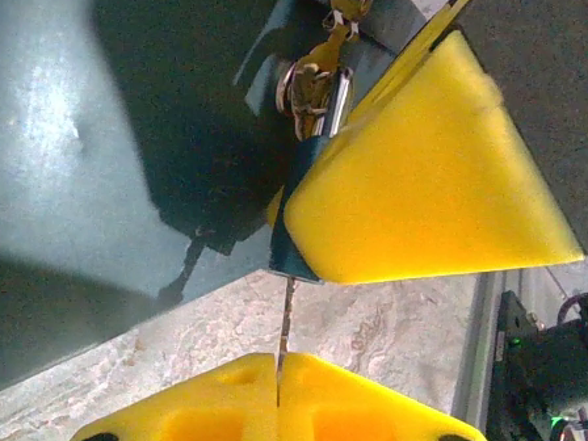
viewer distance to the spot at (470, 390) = 15.4 inches
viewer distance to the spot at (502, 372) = 16.6 inches
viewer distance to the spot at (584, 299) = 15.6 inches
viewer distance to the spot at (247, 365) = 3.3 inches
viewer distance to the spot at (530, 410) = 16.1 inches
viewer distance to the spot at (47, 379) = 6.3 inches
